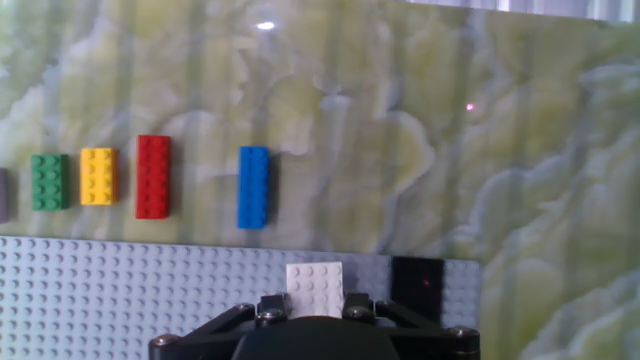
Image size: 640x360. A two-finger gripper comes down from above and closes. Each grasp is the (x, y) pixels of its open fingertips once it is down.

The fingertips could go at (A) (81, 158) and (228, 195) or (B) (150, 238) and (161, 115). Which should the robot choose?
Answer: B

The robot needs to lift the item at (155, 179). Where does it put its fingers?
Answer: [[142, 249], [168, 104]]

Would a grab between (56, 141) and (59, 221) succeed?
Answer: Yes

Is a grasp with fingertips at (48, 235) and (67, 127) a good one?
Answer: Yes

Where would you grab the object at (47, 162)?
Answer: [[52, 113], [54, 249]]

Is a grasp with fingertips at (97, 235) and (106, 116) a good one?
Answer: Yes

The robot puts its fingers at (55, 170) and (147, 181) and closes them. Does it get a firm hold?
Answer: No

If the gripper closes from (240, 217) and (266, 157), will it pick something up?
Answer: No

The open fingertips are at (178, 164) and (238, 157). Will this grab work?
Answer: No

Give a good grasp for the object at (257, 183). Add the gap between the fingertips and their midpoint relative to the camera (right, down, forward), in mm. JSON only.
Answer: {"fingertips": [[220, 186], [286, 187]], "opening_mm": 38, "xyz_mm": [-41, 7, 265]}

